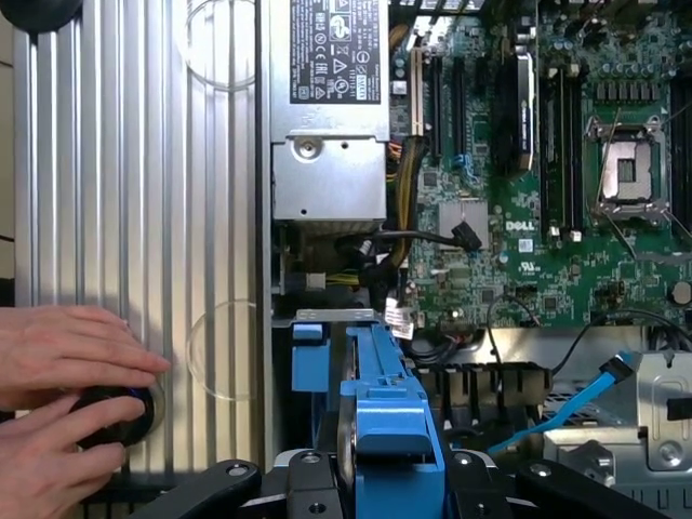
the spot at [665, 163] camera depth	39.3 centimetres
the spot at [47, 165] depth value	39.7 centimetres
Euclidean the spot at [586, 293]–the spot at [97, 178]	47.1 centimetres
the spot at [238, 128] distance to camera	40.5 centimetres
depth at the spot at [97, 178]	40.0 centimetres
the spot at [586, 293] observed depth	39.3 centimetres
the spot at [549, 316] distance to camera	39.2 centimetres
